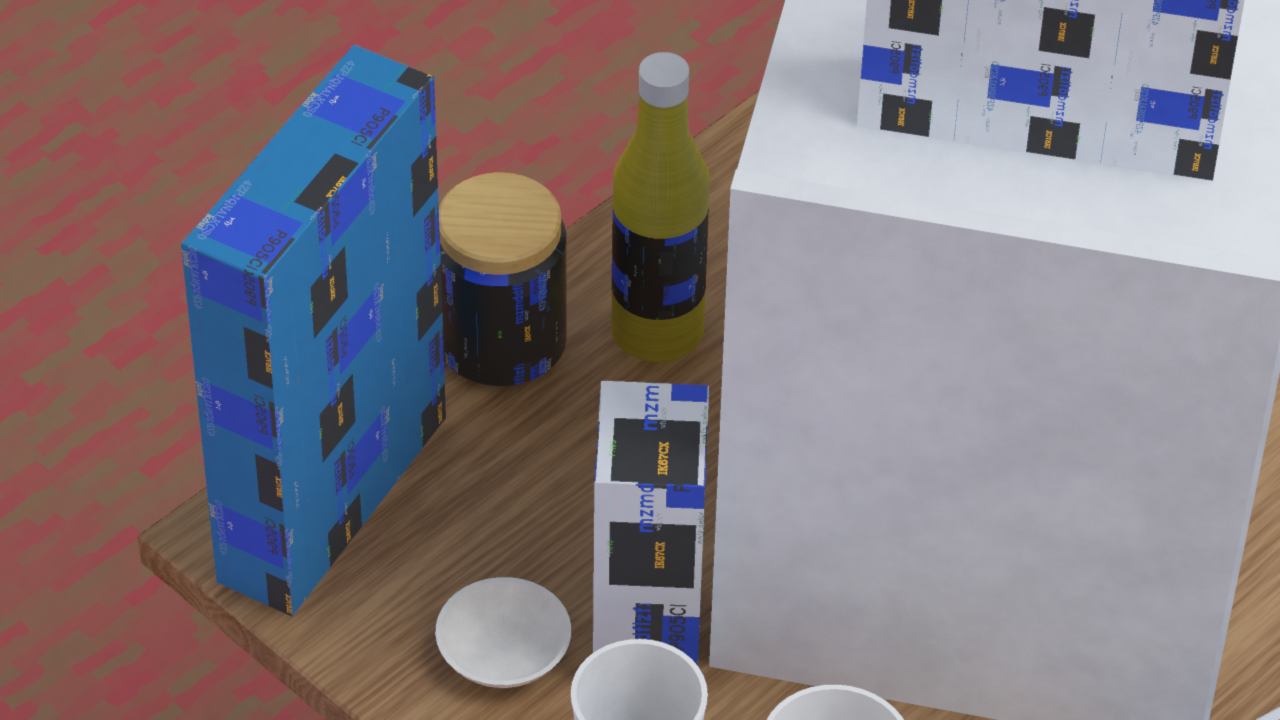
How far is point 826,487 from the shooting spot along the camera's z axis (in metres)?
2.236

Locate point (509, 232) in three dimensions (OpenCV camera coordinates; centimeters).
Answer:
(-8.0, -7.9, 245.3)

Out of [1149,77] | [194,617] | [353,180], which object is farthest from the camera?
[194,617]

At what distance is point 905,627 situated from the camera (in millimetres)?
2314

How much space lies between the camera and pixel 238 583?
2.407m

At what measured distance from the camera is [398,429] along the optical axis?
8.013 ft

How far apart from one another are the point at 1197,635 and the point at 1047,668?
98 mm

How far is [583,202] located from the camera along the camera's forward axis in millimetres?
3906

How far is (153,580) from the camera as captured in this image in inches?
141.20

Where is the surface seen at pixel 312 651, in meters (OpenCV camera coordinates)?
(-0.196, 0.175, 2.386)

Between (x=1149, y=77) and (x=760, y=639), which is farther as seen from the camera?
(x=760, y=639)

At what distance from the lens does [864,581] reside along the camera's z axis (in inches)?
90.18

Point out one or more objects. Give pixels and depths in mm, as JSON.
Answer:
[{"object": "bottle", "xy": [660, 222], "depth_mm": 2446}, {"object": "jar", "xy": [502, 279], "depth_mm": 2450}]

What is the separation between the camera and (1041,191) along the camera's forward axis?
6.814ft

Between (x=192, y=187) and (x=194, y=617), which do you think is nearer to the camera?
(x=194, y=617)

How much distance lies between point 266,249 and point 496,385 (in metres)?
0.356

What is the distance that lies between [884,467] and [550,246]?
33.4cm

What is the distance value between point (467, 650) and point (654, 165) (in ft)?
1.036
